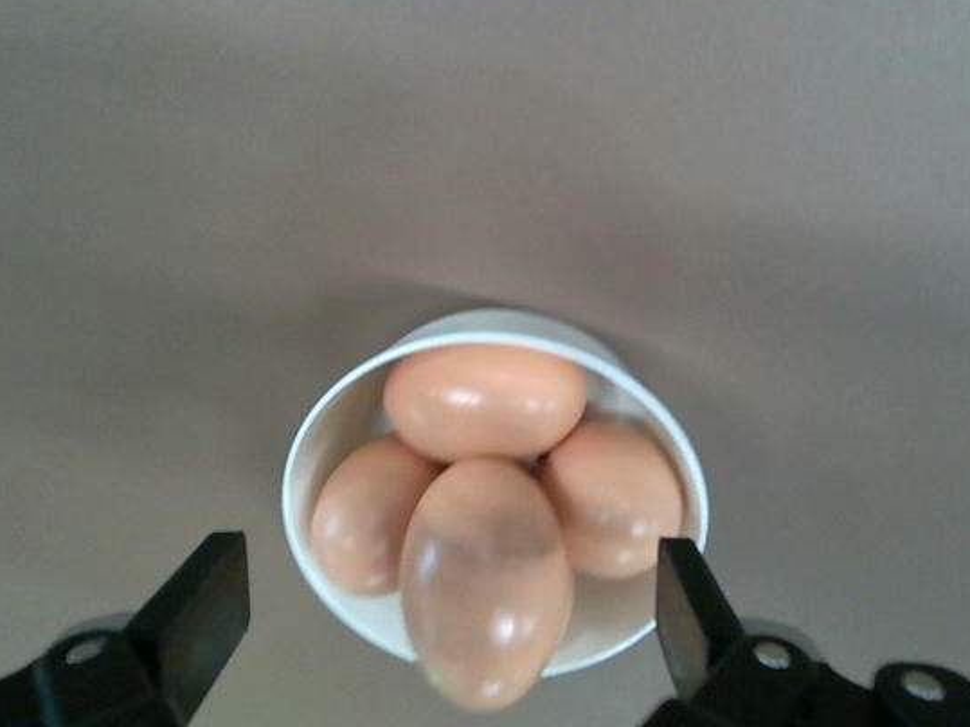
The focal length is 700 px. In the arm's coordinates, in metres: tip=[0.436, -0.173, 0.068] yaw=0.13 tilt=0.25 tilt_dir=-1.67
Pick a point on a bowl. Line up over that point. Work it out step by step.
Bowl: at (614, 610)
Going straight down, the gripper lands at: (466, 503)
Gap right in the image ≈ 0.042 m
Gap up in the image ≈ -0.049 m
Image right, in the arm's axes = (cos(yaw), sin(yaw)) = (cos(0.13), sin(0.13)) = (0.992, 0.130)
Image up, in the arm's axes = (-sin(yaw), cos(yaw)) = (-0.130, 0.992)
Move = gap right · image right + gap up · image up = 0.042 · (0.992, 0.130) + (-0.049) · (-0.130, 0.992) = (0.048, -0.043) m
New position = tip + move = (0.436, -0.173) + (0.048, -0.043) = (0.484, -0.216) m
Distance to move = √(0.048² + (-0.043)²) = 0.064 m
Lined up before the move (within 0.02 m)? 0.064 ≥ 0.02, so no
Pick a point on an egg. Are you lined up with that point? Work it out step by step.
Egg: at (486, 574)
Going straight down, the gripper lands at: (466, 503)
Gap right in the image ≈ 0.005 m
Gap up in the image ≈ -0.014 m
Image right, in the arm's axes = (cos(yaw), sin(yaw)) = (cos(0.13), sin(0.13)) = (0.992, 0.130)
Image up, in the arm's axes = (-sin(yaw), cos(yaw)) = (-0.130, 0.992)
Move = gap right · image right + gap up · image up = 0.005 · (0.992, 0.130) + (-0.014) · (-0.130, 0.992) = (0.007, -0.013) m
New position = tip + move = (0.436, -0.173) + (0.007, -0.013) = (0.443, -0.186) m
Distance to move = √(0.007² + (-0.013)²) = 0.015 m
Lined up (within 0.02 m)? 0.015 < 0.02, so yes
